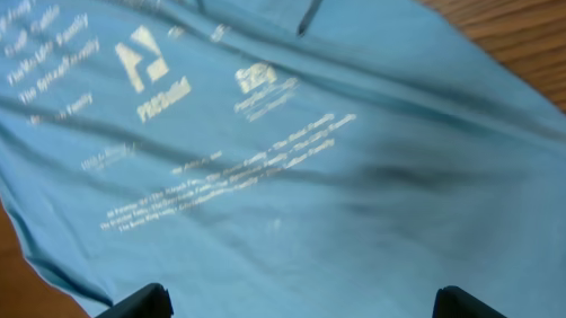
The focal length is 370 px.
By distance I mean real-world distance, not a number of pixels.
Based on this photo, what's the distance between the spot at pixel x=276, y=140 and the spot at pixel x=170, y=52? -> 10.9 centimetres.
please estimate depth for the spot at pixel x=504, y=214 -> 24.5 centimetres.
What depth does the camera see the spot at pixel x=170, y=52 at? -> 29.4 centimetres.
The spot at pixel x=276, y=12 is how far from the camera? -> 26.1 centimetres.
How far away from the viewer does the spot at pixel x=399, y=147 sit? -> 25.7 centimetres.
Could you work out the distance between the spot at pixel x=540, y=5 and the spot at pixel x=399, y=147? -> 11.9 centimetres.
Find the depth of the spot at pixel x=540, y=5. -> 21.3 centimetres.
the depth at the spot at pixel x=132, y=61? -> 30.6 centimetres.
